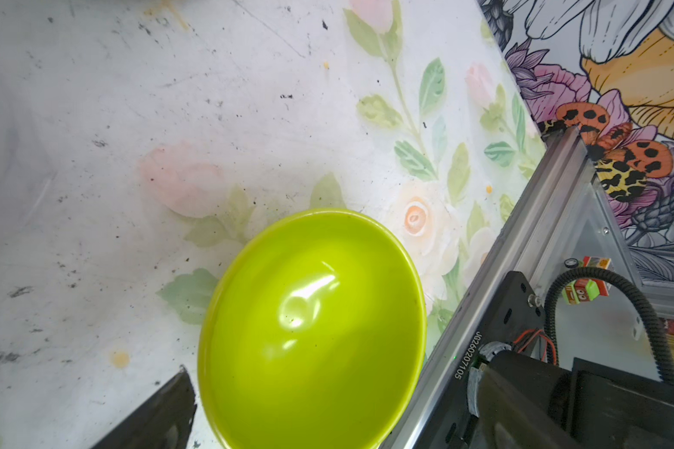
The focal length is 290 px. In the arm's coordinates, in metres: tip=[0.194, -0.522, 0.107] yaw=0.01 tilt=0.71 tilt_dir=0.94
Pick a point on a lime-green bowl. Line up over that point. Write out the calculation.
Lime-green bowl: pixel (314, 342)
Going straight down, the gripper lands at: (270, 334)
Gap right in the picture: about 0.026 m
Gap up in the picture: about -0.008 m
Picture right, in the arm's axes = (cos(yaw), sin(yaw)) = (cos(0.01), sin(0.01)) = (1.000, 0.010)
Picture up, in the arm's axes = (-sin(yaw), cos(yaw)) = (-0.010, 1.000)
Move = gap right * picture right + gap up * picture up = 0.026 * (1.000, 0.010) + (-0.008) * (-0.010, 1.000) = (0.026, -0.008) m
New position = tip + move = (0.194, -0.522) + (0.026, -0.008) = (0.220, -0.530) m
Distance to move = sqrt(0.026^2 + (-0.008)^2) = 0.027 m
Lined up before the move (within 0.02 m)? 0.027 >= 0.02, so no
